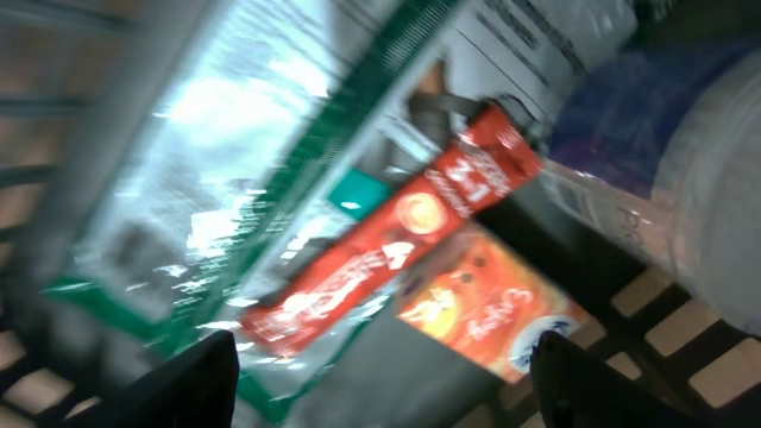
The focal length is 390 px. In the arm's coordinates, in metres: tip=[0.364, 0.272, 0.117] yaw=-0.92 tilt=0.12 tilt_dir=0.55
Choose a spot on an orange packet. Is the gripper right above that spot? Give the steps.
Orange packet: pixel (482, 303)
Spot straight below the gripper: (379, 235)
Offset right in the image ≈ 0.042 m
Offset up in the image ≈ -0.024 m
Image right, in the arm's axes = (cos(yaw), sin(yaw)) = (cos(-0.92), sin(-0.92)) = (0.606, -0.796)
Image up, in the arm's axes = (-sin(yaw), cos(yaw)) = (0.796, 0.606)
Move = offset right * image right + offset up * image up = 0.042 * (0.606, -0.796) + (-0.024) * (0.796, 0.606) = (0.006, -0.048) m
Target = tip + move = (0.364, 0.272) + (0.006, -0.048) = (0.370, 0.224) m
Distance to move = sqrt(0.006^2 + (-0.048)^2) = 0.048 m
Lined up (within 0.02 m)? 0.048 >= 0.02, so no
